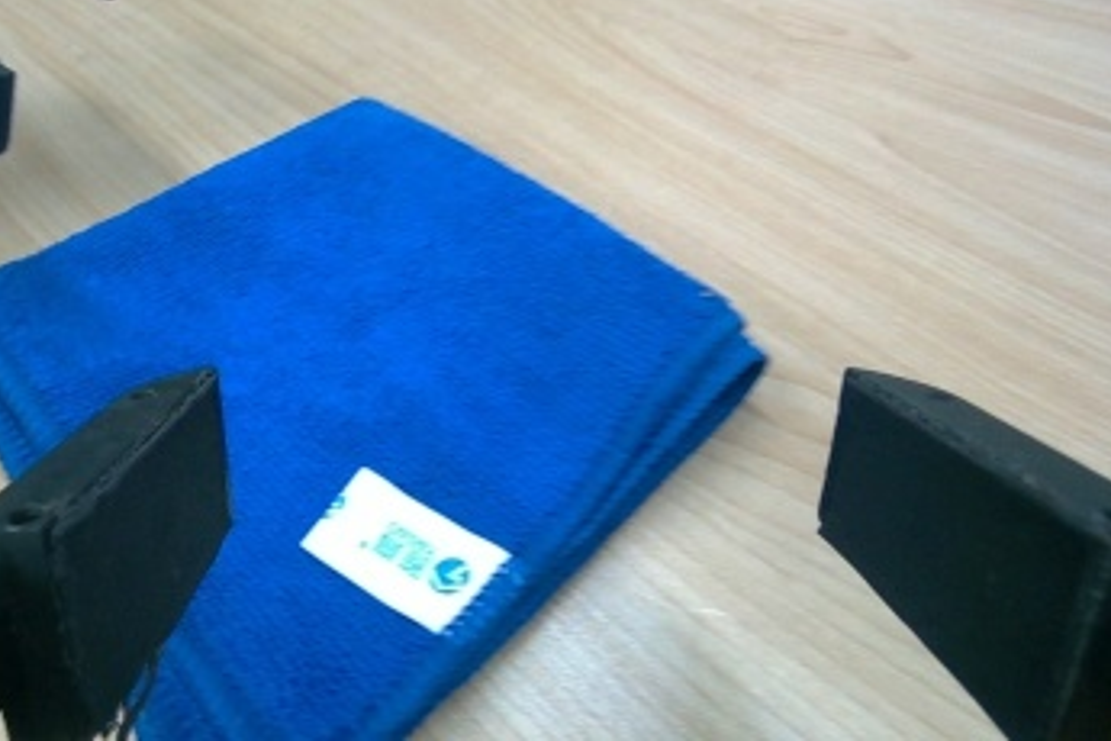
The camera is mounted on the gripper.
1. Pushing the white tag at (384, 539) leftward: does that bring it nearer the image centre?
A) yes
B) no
B) no
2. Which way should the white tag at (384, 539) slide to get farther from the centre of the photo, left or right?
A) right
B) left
B) left
